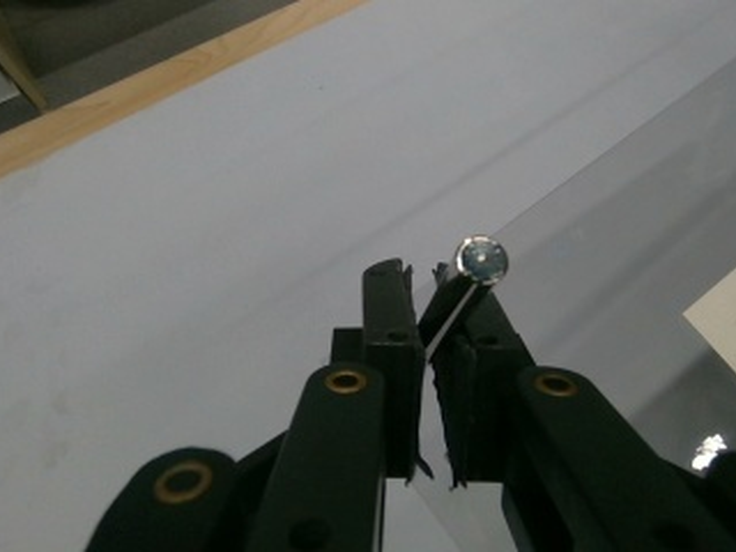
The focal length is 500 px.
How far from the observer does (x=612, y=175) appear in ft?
0.890

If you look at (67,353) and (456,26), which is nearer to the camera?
(67,353)

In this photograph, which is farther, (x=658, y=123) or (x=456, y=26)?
(x=456, y=26)

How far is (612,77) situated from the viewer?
0.309m

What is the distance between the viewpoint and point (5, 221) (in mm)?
284

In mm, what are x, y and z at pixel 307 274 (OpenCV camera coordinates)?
(-31, -1, 254)

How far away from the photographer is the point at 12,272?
26.7 cm

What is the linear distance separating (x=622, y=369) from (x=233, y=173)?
22.7 centimetres

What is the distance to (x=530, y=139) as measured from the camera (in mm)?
288

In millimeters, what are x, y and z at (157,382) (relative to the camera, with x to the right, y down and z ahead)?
(-98, 50, 231)

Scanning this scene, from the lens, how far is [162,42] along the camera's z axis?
4.432ft

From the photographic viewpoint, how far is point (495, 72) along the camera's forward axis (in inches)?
12.52

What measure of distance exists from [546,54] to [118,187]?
0.917 ft

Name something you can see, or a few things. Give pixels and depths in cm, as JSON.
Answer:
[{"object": "small metal screw", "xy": [481, 261], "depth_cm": 8.4}]

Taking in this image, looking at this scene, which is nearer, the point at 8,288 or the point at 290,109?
the point at 8,288

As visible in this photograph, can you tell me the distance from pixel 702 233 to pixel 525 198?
88 mm

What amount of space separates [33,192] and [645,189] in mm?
347

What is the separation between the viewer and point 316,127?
30.4cm
